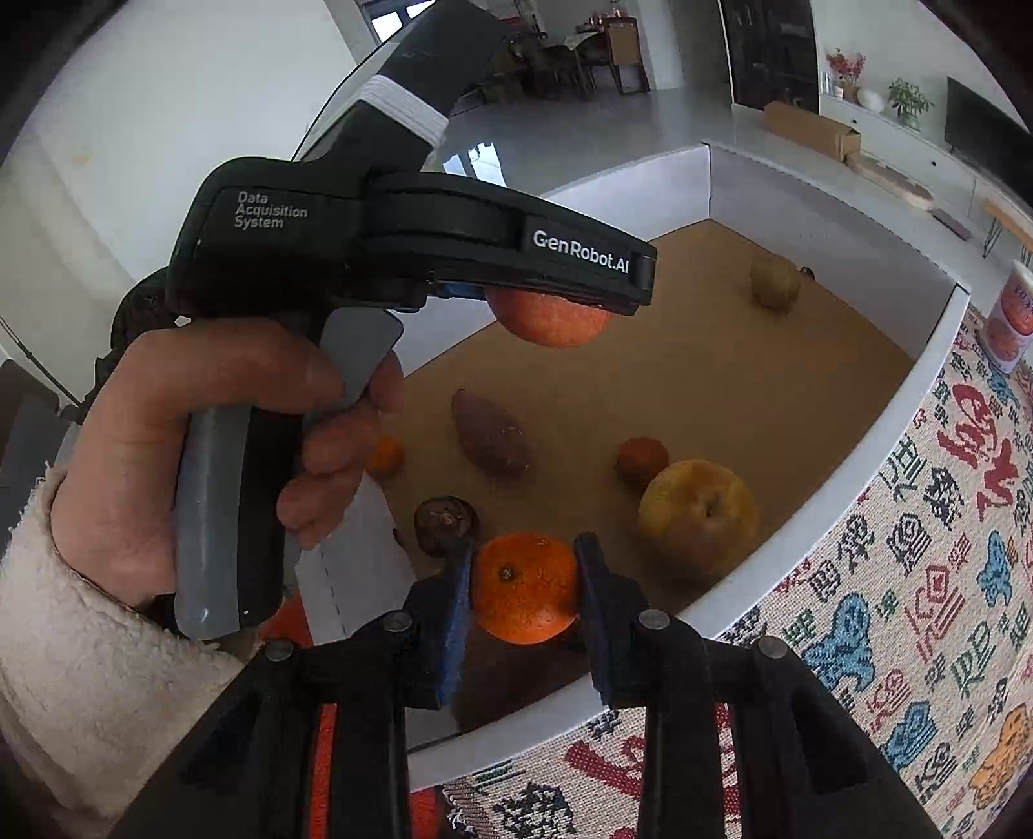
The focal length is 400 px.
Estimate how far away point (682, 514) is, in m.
0.167
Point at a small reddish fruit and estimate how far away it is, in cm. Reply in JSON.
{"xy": [641, 459], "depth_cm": 21.6}
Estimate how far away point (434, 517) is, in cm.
23.4
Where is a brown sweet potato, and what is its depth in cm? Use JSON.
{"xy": [489, 436], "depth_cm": 25.4}
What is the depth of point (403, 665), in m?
0.070
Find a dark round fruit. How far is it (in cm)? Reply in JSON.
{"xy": [446, 517], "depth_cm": 23.2}
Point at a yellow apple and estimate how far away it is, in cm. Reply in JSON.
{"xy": [701, 514], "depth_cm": 16.5}
